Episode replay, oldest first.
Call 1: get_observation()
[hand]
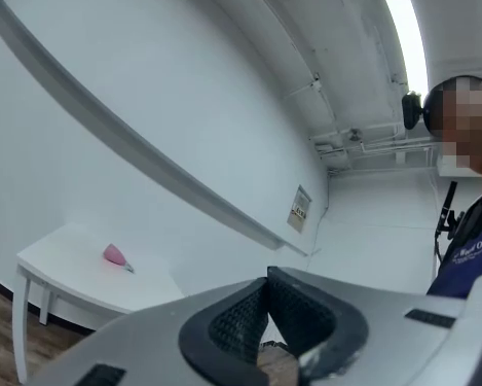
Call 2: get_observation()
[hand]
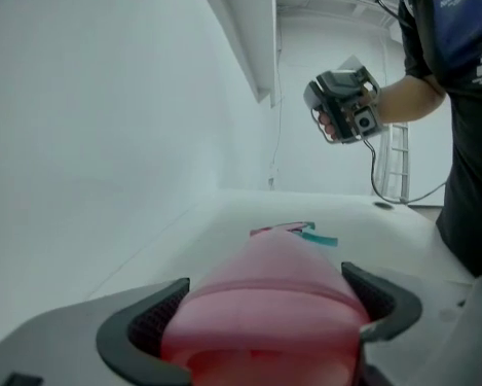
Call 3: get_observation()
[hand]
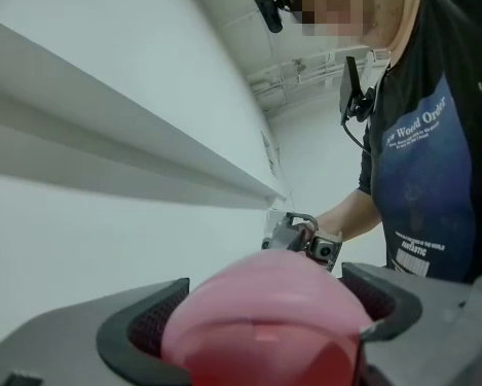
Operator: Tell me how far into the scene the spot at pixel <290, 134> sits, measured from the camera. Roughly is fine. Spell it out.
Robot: Two hundred forty centimetres.
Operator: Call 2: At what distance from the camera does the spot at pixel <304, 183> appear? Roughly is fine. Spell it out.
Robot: Two hundred eighteen centimetres.
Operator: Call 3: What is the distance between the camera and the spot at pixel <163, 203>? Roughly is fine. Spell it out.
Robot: Fifty-two centimetres.
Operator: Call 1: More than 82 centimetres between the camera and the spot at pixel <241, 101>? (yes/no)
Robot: Yes.
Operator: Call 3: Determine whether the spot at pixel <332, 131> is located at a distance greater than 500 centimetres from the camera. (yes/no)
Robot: No.
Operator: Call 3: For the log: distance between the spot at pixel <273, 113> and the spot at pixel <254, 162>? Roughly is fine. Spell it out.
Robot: One hundred eighty-one centimetres.
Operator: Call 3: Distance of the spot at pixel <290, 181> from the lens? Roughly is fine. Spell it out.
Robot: Two hundred thirty-three centimetres.
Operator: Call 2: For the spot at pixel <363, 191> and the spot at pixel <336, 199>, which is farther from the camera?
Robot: The spot at pixel <363, 191>.
